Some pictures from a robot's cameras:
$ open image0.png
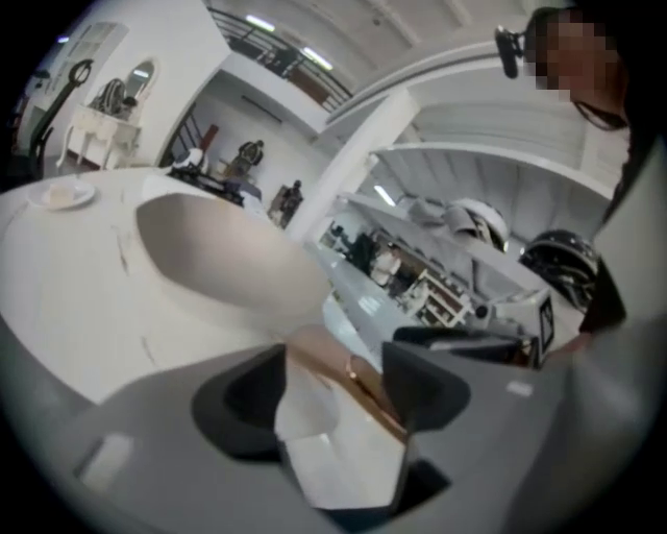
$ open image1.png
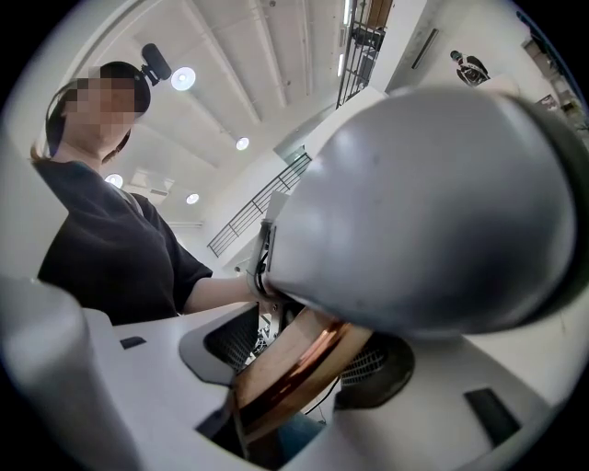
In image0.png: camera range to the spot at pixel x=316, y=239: 130 cm
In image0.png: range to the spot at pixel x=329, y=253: 121 cm
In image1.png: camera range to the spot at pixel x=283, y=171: 559 cm
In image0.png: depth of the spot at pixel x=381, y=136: 102 cm
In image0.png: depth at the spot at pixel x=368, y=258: 134 cm
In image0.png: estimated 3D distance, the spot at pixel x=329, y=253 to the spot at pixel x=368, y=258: 36 cm
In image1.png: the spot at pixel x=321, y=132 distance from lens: 321 cm
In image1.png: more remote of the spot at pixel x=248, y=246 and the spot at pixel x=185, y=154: The spot at pixel x=248, y=246
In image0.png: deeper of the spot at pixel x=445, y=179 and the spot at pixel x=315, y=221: The spot at pixel x=315, y=221
